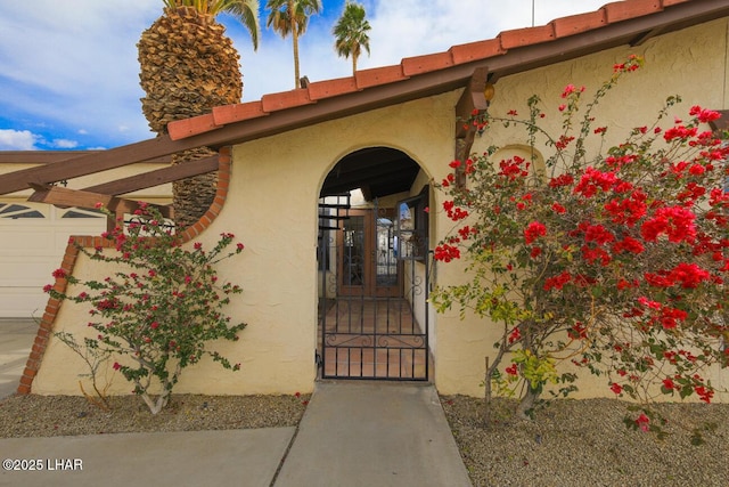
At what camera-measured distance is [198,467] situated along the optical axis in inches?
96.2

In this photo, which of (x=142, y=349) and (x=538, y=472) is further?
(x=142, y=349)

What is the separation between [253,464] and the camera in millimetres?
2447

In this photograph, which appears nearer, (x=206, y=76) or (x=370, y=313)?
(x=206, y=76)

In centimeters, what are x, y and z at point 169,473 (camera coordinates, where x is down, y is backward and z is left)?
(171, -238, 145)

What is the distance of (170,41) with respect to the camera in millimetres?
5559

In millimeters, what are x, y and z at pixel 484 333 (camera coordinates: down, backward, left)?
(963, -3428, -1286)

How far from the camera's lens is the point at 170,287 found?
3.24 m

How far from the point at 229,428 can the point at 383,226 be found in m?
3.69

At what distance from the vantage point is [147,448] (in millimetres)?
2678

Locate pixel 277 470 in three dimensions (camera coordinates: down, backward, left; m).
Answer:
(1.68, -2.38, 0.65)

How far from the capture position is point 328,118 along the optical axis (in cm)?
338

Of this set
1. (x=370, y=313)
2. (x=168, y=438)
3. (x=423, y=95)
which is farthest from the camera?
(x=370, y=313)

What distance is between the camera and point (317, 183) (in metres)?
3.46

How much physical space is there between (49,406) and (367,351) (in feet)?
11.5

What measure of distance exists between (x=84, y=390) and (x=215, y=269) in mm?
1962

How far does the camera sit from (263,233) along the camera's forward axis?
3.48 m

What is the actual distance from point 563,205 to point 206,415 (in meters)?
3.71

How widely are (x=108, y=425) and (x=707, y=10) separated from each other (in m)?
6.76

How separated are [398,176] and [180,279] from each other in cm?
463

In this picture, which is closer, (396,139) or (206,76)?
(396,139)

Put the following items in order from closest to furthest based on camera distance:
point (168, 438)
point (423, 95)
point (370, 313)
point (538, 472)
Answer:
point (538, 472), point (168, 438), point (423, 95), point (370, 313)

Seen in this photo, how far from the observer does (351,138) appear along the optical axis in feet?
11.4
